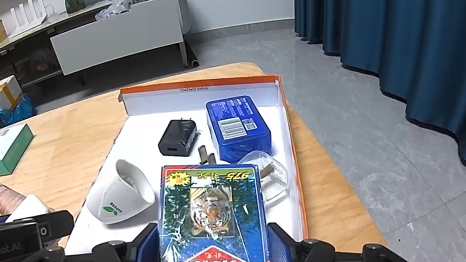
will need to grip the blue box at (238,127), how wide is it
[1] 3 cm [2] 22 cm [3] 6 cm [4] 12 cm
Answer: [3]
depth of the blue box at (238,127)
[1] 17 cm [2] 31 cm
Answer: [2]
